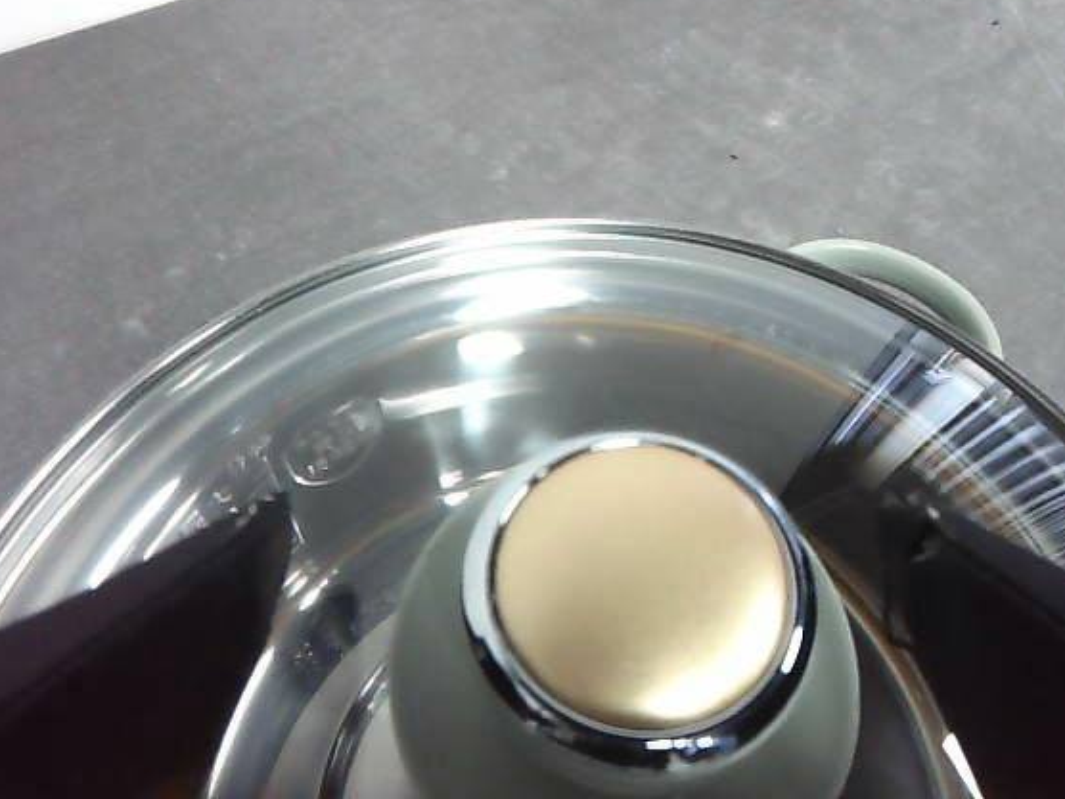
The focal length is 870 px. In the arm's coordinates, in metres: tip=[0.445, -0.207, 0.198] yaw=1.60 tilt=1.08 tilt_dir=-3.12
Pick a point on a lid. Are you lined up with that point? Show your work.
Lid: pixel (384, 386)
Going straight down, the gripper lands at: (586, 515)
Offset right in the image ≈ -0.049 m
Offset up in the image ≈ 0.064 m
Image right, in the arm's axes = (cos(yaw), sin(yaw)) = (cos(1.60), sin(1.60)) = (-0.029, 1.000)
Image up, in the arm's axes = (-sin(yaw), cos(yaw)) = (-1.000, -0.029)
Move = offset right × image right + offset up × image up = -0.049 × (-0.029, 1.000) + 0.064 × (-1.000, -0.029) = (-0.063, -0.051) m
Goal = tip + move = (0.445, -0.207) + (-0.063, -0.051) = (0.382, -0.258) m
Length of the move = √((-0.063)² + (-0.051)²) = 0.081 m
Lined up (within 0.02 m)? 0.081 ≥ 0.02, so no
